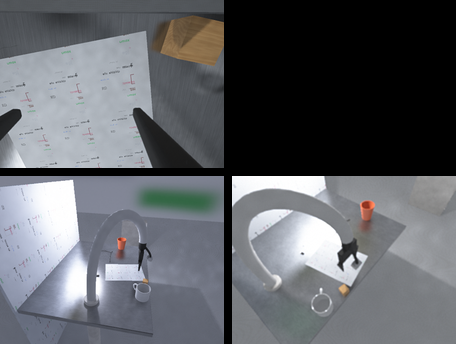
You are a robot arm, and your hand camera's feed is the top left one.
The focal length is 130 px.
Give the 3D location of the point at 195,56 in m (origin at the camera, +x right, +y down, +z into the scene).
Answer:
(0.074, -0.025, 0.119)

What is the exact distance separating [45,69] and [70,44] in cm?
4.4

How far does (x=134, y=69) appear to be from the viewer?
15.8 cm

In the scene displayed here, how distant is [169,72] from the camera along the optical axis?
0.16 meters

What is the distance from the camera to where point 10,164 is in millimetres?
205

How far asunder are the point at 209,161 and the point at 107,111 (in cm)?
18.3

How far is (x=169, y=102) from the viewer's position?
178 millimetres

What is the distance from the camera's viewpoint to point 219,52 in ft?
0.39

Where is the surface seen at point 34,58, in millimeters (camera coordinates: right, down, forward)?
(-93, -31, 145)

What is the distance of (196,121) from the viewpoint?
0.19 metres

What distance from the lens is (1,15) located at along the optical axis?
0.416 ft

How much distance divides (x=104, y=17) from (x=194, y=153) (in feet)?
0.78

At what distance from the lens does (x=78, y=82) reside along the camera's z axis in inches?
6.28

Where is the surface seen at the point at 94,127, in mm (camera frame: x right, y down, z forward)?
(-26, 62, 186)

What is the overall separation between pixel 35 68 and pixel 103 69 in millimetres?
83

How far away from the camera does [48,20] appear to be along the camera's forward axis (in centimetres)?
13.2

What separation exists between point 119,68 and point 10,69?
0.440 ft
